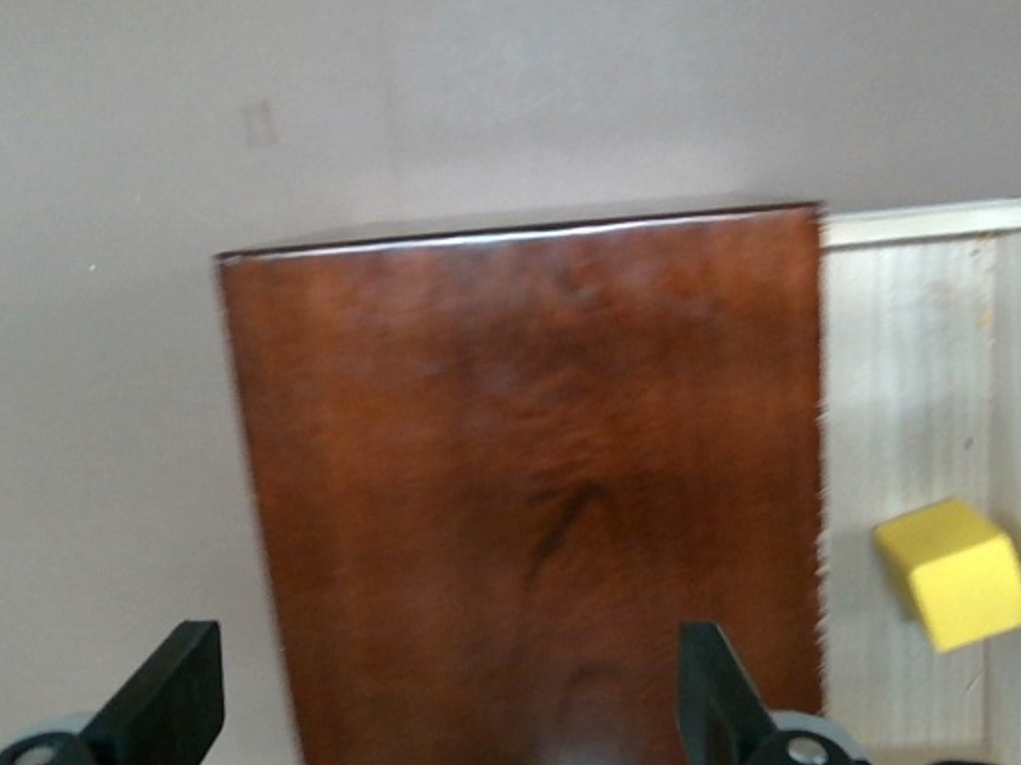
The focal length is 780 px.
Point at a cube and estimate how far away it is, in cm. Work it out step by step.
Position in the image: (954, 560)
Opposite edges: (902, 594), (1013, 550)
Apparent size = √((1013 − 902)² + (594 − 550)²) = 119 px
Real size ≈ 5.5 cm
Depth = focal length × real size / apparent size = 780 × 5.5 / 119 = 36.1 cm
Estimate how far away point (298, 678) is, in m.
0.38
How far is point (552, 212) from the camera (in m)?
0.52
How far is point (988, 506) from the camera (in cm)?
40.8
